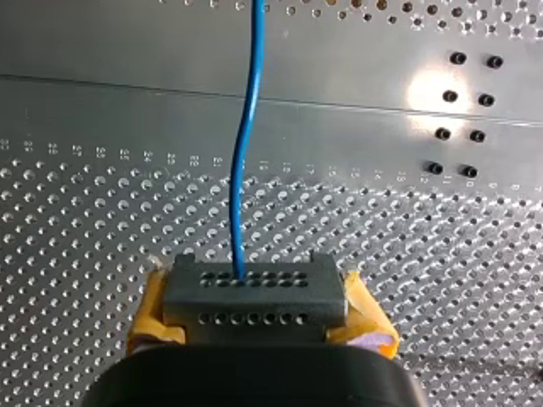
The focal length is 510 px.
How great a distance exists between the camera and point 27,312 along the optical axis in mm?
468

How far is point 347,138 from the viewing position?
439mm

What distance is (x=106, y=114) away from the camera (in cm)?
42.2

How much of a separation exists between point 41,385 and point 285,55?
0.39m

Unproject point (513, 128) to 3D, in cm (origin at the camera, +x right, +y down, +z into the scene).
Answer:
(20.2, -6.3, 44.4)

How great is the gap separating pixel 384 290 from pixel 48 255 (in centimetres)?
31.0

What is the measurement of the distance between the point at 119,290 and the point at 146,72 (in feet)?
0.66

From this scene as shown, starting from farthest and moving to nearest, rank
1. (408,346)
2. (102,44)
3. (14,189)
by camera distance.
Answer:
(408,346), (14,189), (102,44)

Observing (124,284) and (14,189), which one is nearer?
(14,189)

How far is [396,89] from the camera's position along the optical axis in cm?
43.0

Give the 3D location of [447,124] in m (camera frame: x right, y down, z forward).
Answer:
(0.147, -0.066, 0.440)

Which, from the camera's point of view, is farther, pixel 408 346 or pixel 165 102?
pixel 408 346

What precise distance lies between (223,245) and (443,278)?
206mm

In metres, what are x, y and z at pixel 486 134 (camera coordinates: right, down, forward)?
(0.180, -0.058, 0.444)

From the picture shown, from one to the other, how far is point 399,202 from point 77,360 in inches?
13.40

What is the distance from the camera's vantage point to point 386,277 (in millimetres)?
477

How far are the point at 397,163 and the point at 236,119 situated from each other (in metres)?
0.14

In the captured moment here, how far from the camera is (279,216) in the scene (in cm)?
45.7

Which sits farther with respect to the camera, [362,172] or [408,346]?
[408,346]

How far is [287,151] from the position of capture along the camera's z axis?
43.9 cm

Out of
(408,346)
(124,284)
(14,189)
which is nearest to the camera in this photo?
(14,189)

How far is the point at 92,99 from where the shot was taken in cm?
41.8

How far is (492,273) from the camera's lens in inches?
19.08
